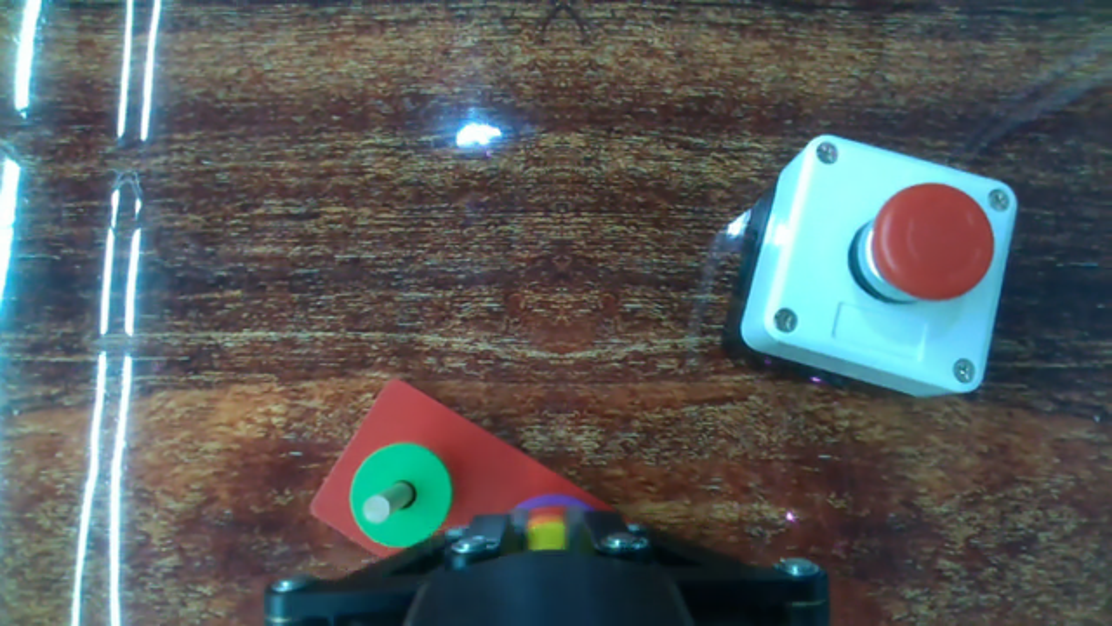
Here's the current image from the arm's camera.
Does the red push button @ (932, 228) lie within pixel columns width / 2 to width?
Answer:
Yes
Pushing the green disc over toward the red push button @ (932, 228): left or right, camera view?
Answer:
Right
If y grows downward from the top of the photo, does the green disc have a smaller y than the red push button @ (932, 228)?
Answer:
No
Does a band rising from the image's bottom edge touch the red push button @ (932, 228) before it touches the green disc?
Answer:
No
